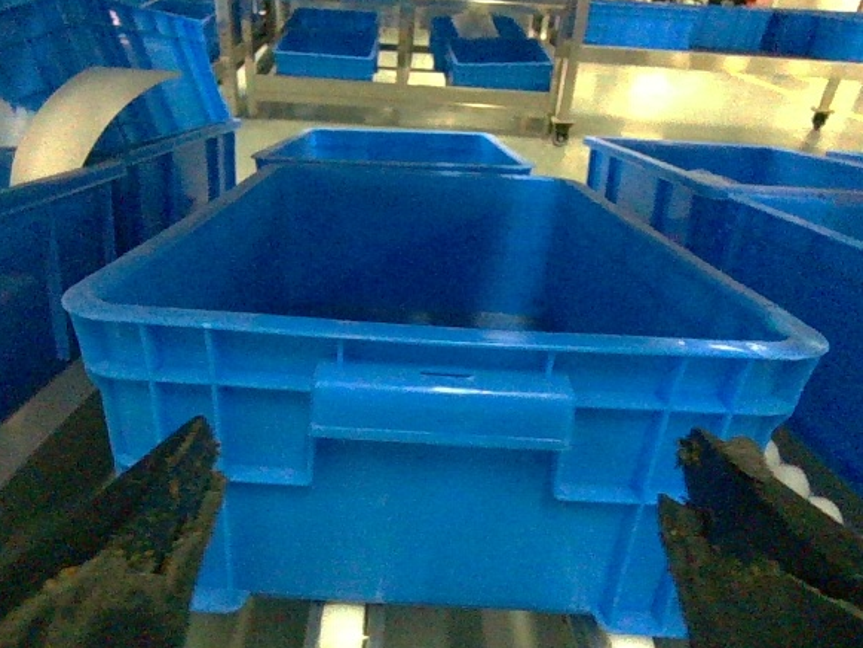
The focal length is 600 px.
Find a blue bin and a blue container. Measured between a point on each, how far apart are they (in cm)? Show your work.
Blue bin: pixel (422, 357), depth ≈ 23.2 cm
Blue container: pixel (323, 146), depth ≈ 101.8 cm
Difference in the image plane ≈ 33.3 cm
Depth difference = 101.8 - 23.2 = 78.6 cm
Distance = √(difference in the image plane² + depth difference²) = √(33.3² + 78.6²) = 85.4 cm
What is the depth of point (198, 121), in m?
0.844
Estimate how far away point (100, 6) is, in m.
0.638
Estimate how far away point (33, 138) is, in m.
0.562
